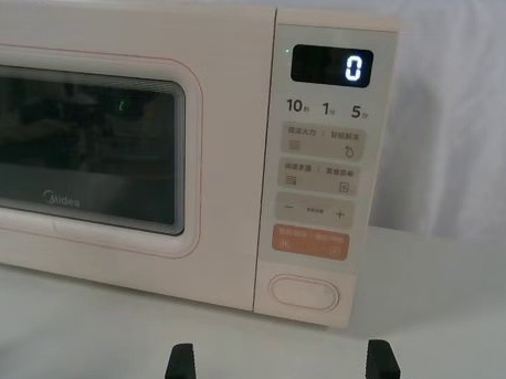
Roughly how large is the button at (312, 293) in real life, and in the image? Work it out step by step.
True size ≈ 5.6 cm
Edges: (270, 287), (338, 298)
Size in pixels = sqrt((338 - 270)^2 + (298 - 287)^2) = 69 px
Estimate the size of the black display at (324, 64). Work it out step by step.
True size ≈ 5.2 cm
Edges: (291, 62), (371, 69)
Size in pixels = sqrt((371 - 291)^2 + (69 - 62)^2) = 80 px
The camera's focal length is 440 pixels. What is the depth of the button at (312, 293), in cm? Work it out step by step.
Depth = focal length * true size / size in pixels = 440 * 5.6 / 69 = 35.7 cm
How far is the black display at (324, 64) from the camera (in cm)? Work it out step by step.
Depth = focal length * true size / size in pixels = 440 * 5.2 / 80 = 28.6 cm
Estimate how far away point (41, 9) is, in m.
0.309
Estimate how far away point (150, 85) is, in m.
0.321
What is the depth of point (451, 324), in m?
0.402
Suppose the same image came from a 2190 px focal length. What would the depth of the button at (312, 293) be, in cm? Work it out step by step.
Depth = focal length * true size / size in pixels = 2190 * 5.6 / 69 = 177.7 cm
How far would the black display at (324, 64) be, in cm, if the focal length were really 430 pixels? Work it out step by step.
Depth = focal length * true size / size in pixels = 430 * 5.2 / 80 = 27.9 cm
